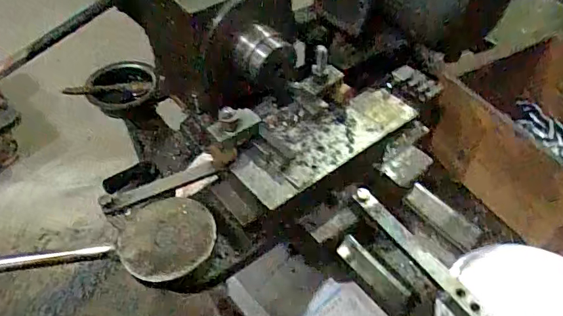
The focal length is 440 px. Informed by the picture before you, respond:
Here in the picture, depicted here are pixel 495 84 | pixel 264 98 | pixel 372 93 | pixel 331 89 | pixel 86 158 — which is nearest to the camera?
pixel 331 89

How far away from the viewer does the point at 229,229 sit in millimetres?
505

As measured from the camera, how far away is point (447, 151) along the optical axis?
27.28 inches

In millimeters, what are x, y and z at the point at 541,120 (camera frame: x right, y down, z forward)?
(441, -64, 752)

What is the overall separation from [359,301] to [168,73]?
501 mm

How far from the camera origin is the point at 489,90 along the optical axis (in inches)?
31.58

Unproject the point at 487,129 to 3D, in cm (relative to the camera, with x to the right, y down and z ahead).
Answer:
(30.2, -4.2, 64.9)

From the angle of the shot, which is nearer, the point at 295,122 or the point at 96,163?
the point at 295,122

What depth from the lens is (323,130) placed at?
0.53 metres

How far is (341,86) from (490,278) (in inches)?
10.57

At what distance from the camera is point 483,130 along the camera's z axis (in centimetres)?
64.9

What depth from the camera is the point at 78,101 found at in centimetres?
178.2

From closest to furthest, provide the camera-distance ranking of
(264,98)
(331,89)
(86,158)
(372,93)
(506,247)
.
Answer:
1. (506,247)
2. (331,89)
3. (372,93)
4. (264,98)
5. (86,158)

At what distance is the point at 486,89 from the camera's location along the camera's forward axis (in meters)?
0.80

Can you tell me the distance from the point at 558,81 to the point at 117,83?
2.610 ft

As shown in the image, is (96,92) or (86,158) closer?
(96,92)

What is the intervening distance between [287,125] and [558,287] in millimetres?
330

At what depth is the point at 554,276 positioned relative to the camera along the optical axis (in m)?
0.45

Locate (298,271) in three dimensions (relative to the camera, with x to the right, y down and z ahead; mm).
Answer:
(24, 155, 604)

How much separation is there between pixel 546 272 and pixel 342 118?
0.27 m

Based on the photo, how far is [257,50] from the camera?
1.868 feet

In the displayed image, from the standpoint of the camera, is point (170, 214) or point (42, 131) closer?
point (170, 214)

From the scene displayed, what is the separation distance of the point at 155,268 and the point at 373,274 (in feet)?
0.76
